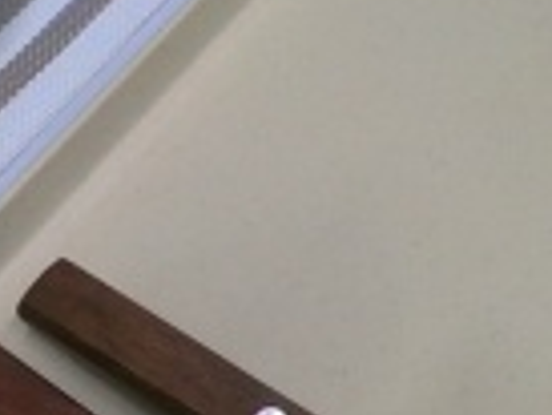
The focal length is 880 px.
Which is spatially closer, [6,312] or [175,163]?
[6,312]

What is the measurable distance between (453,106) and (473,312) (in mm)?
58

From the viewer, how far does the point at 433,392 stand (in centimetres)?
17.3

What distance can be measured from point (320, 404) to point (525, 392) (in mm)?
38

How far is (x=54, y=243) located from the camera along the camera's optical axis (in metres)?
0.197

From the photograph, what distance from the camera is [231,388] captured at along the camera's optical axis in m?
0.158

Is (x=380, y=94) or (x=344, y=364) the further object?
(x=380, y=94)

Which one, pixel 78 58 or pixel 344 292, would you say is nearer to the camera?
pixel 344 292

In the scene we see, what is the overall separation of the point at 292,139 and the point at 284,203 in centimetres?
2.0

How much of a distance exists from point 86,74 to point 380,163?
8.4cm

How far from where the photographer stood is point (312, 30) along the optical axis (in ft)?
0.792

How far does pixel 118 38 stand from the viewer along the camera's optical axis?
247mm

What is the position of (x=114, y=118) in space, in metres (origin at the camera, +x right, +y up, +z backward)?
(-0.040, 0.022, -0.213)

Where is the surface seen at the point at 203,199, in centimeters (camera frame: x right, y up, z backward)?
(-1.7, 0.2, -20.5)

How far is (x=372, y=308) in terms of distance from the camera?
18.6 centimetres

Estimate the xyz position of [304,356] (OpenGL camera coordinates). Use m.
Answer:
(0.005, -0.030, -0.178)

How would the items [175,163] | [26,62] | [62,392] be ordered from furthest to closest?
[26,62]
[175,163]
[62,392]

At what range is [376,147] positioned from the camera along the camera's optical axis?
0.214 metres

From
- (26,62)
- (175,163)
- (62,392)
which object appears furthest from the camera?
(26,62)

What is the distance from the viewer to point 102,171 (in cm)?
21.0

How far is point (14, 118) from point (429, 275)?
0.114m

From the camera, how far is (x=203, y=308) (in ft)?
0.611

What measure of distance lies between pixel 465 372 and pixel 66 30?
14.8 cm
